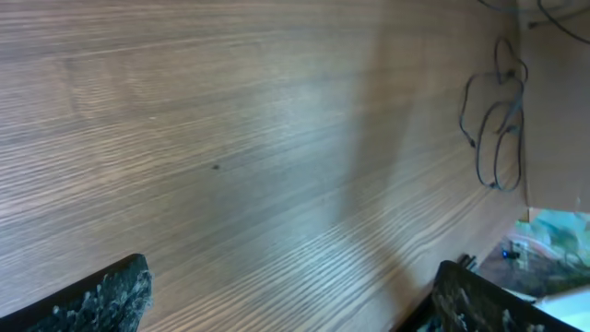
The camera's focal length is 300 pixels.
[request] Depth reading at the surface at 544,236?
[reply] 2.30 m
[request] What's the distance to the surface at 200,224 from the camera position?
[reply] 0.28 m
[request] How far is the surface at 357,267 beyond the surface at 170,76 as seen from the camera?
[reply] 0.16 m
